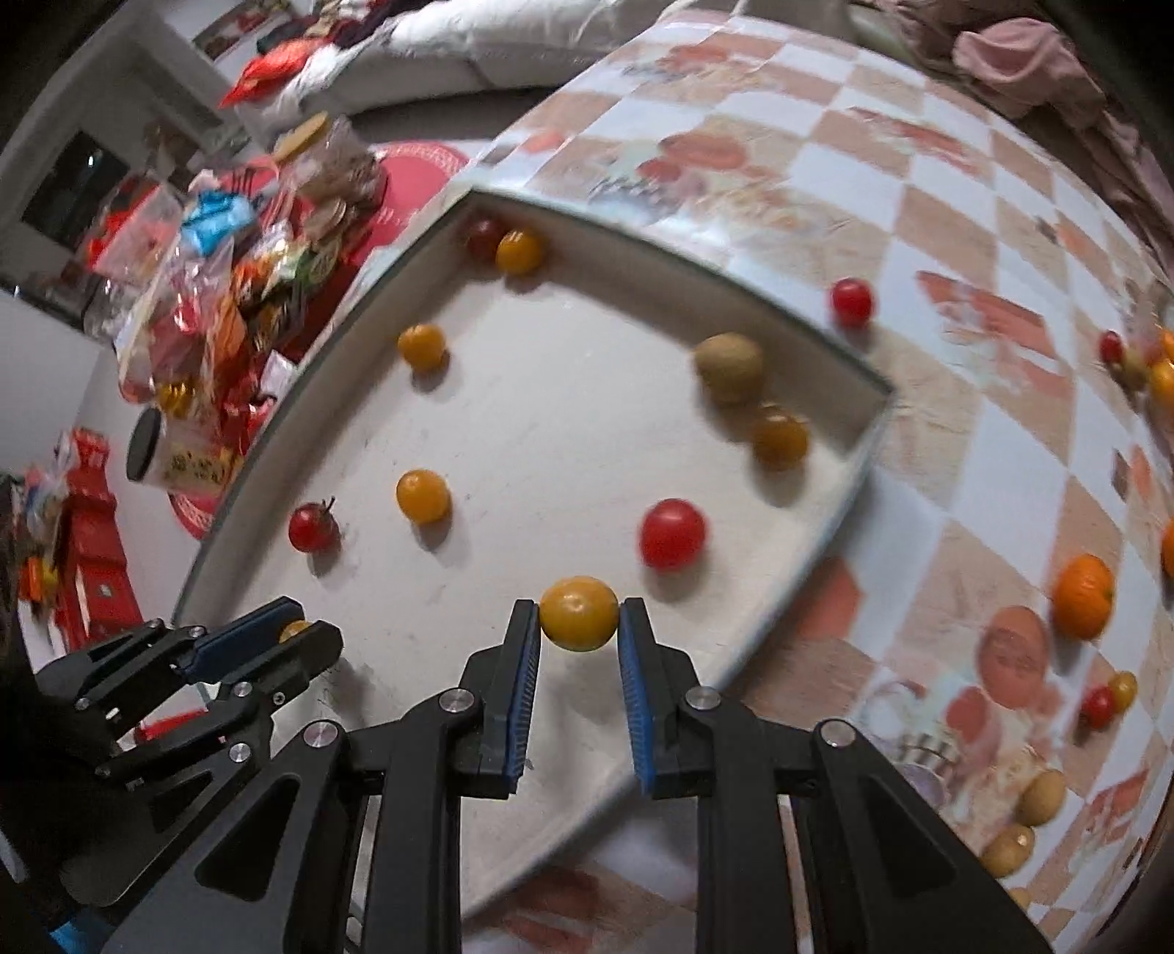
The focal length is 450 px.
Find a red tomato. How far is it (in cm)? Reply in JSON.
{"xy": [674, 525], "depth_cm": 13.4}
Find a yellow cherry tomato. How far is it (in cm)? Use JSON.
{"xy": [580, 607], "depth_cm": 11.3}
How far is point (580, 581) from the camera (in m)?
0.119
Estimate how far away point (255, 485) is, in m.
0.185
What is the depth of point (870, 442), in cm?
11.6
